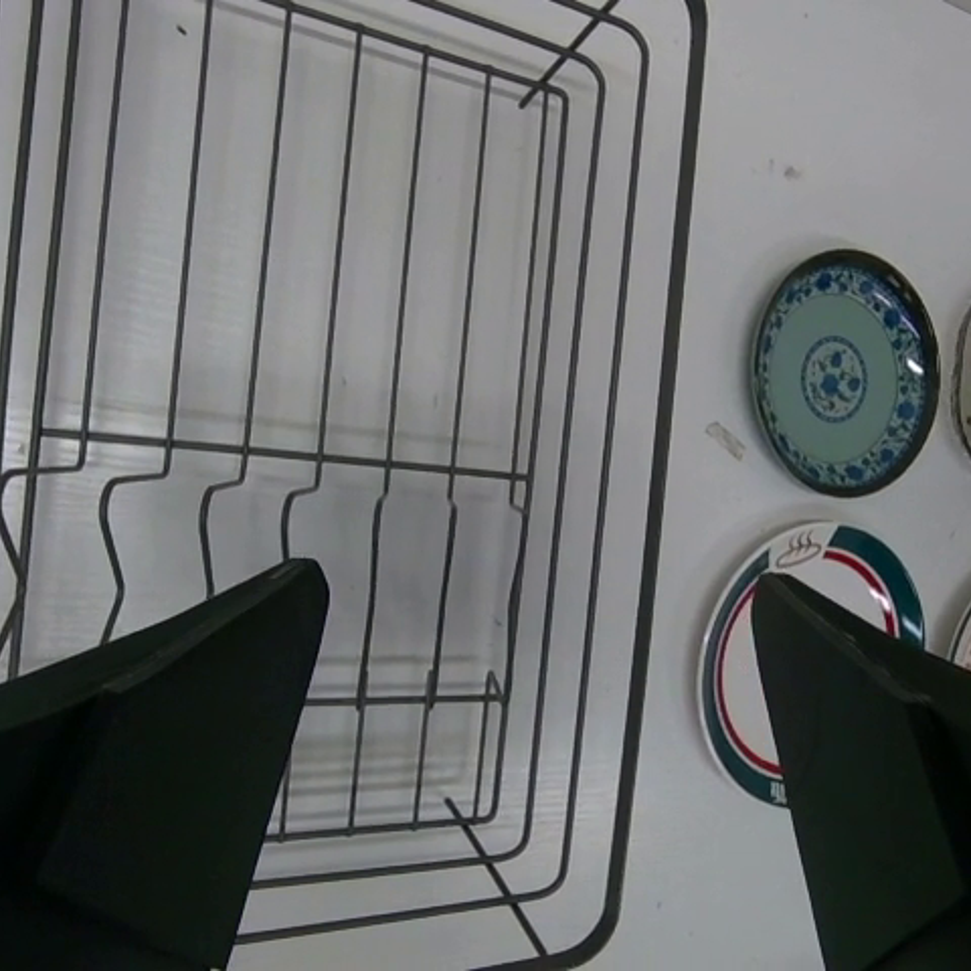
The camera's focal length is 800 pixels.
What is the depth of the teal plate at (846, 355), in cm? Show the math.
True size ≈ 15.0 cm
Opposite edges: (845, 251), (845, 496)
Size in the image = 496 - 251 = 245 px
Distance from the camera = focal length × true size / size in the image = 800 × 15.0 / 245 = 49.0 cm
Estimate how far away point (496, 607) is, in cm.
41.1
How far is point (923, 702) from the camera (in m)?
0.084
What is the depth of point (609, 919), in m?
0.322
